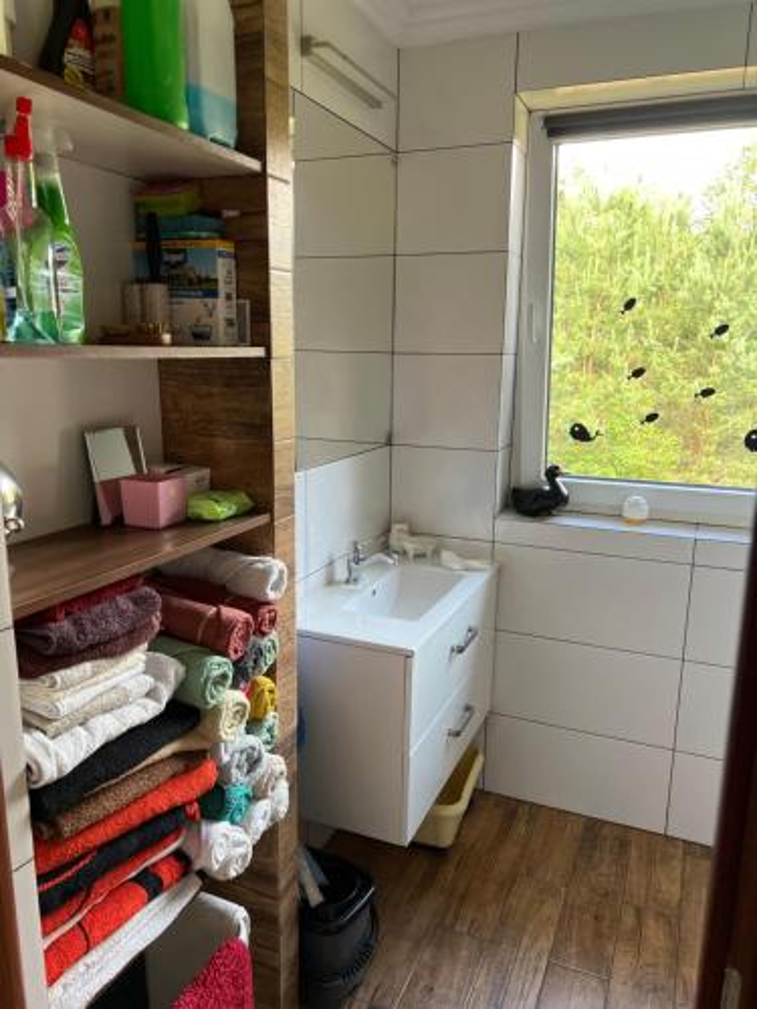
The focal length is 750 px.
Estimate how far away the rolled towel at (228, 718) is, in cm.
119.1
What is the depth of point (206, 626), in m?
1.223
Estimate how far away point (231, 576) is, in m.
1.357
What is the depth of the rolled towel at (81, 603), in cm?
102.9
